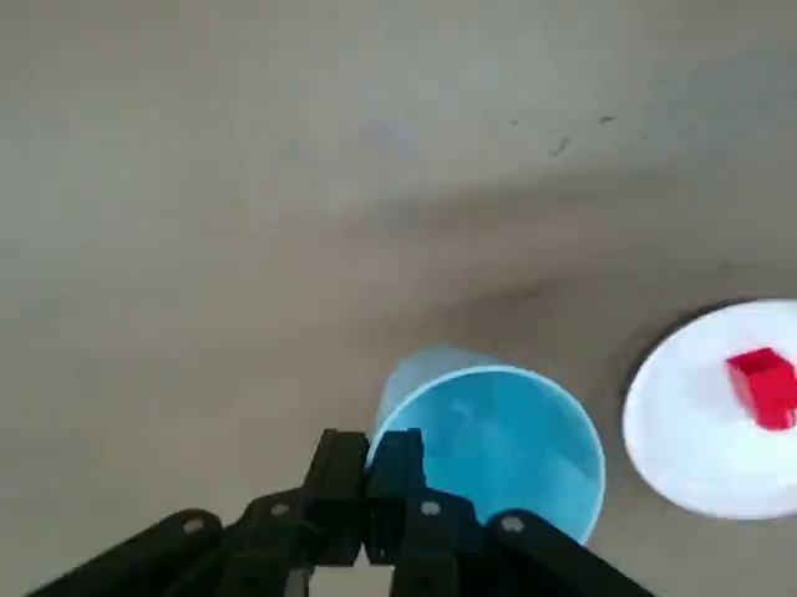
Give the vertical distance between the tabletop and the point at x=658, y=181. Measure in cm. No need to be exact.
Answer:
0
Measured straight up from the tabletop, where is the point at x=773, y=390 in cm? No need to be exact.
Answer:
3
